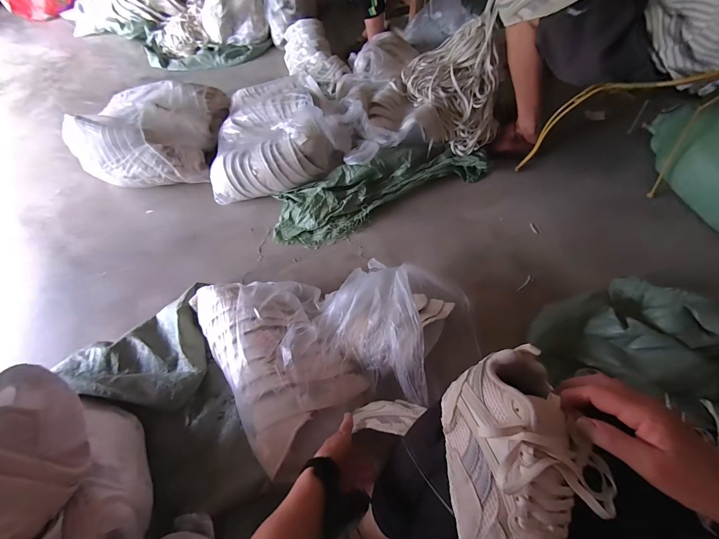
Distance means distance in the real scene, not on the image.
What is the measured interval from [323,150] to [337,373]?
0.67 meters

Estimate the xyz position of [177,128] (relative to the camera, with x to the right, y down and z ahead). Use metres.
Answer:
(-0.606, -0.472, 1.016)

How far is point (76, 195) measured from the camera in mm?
1038

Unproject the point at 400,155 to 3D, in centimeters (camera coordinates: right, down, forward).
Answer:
(13.7, -38.1, 101.9)

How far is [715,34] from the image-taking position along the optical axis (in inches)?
26.74

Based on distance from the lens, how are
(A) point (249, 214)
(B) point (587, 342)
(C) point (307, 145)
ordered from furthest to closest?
(A) point (249, 214)
(C) point (307, 145)
(B) point (587, 342)

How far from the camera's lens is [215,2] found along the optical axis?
1479mm

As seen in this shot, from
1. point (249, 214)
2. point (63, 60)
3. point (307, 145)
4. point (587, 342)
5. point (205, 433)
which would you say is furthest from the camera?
point (63, 60)

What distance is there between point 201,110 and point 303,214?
0.54m

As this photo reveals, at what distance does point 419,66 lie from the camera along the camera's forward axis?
1.07m

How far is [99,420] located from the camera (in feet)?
1.79

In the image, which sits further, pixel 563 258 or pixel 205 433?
pixel 563 258

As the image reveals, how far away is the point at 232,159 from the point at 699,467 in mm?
1071

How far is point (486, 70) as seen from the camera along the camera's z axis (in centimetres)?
103.6

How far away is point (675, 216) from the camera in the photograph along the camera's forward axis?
112.3cm

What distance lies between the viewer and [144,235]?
993 millimetres

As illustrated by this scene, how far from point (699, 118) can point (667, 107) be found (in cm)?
32.8

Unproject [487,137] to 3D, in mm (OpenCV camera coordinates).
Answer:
(463, -476, 1098)

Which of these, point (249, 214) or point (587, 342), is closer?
point (587, 342)

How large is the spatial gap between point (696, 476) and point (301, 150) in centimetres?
96.1

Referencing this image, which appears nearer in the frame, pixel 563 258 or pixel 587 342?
pixel 587 342

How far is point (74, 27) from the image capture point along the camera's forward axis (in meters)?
1.72

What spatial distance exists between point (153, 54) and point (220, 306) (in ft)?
5.12
